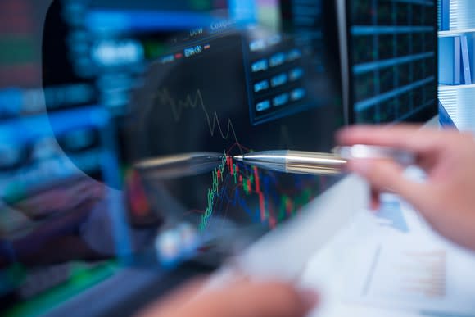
Operator: the depth at the silver pen at 322,159, in m? No need to be exact.
Robot: 0.43
